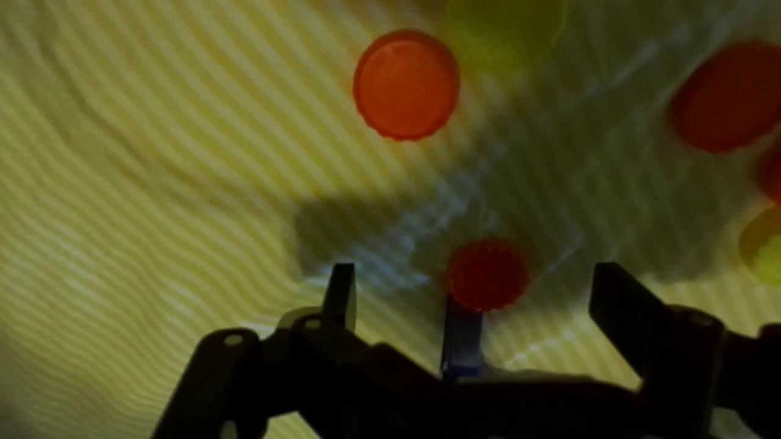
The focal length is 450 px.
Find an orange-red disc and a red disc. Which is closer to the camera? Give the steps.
Orange-red disc: at (406, 85), depth ≈ 13.4 cm
Red disc: at (489, 275), depth ≈ 17.1 cm
Depths: 13.4 < 17.1
Answer: orange-red disc
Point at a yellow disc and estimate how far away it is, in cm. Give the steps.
Pixel: (507, 30)
Endpoints: (448, 39), (555, 39)
Span in the image = 555 - 448 = 107 px
Physical span ≈ 2.9 cm
Depth = focal length · physical span / span in the image = 450 · 2.9 / 107 = 12.2 cm
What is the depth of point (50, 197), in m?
0.172
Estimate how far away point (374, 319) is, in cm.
19.4
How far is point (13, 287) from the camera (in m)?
0.200
